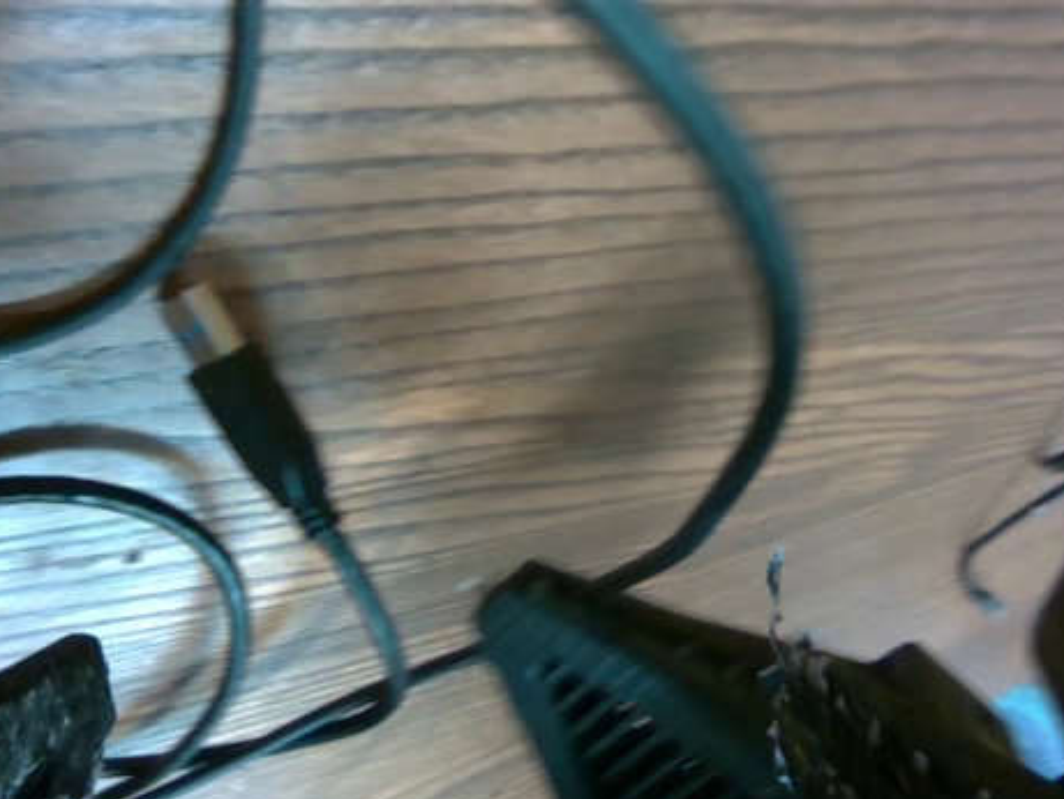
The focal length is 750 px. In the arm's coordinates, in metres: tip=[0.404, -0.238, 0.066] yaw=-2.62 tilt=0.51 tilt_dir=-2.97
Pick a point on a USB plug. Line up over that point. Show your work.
USB plug: pixel (234, 382)
Spot straight below the gripper: (288, 408)
Error right in the picture ≈ -0.009 m
Error up in the picture ≈ 0.009 m
Picture right, in the arm's axes = (cos(yaw), sin(yaw)) = (cos(-2.62), sin(-2.62)) = (-0.867, -0.498)
Picture up, in the arm's axes = (-sin(yaw), cos(yaw)) = (0.498, -0.867)
Move = error right · picture right + error up · picture up = -0.009 · (-0.867, -0.498) + 0.009 · (0.498, -0.867) = (0.012, -0.003) m
Target = tip + move = (0.404, -0.238) + (0.012, -0.003) = (0.416, -0.241) m
Distance to move = √(0.012² + (-0.003)²) = 0.012 m
Lined up already (within 0.02 m)? 0.012 < 0.02, so yes
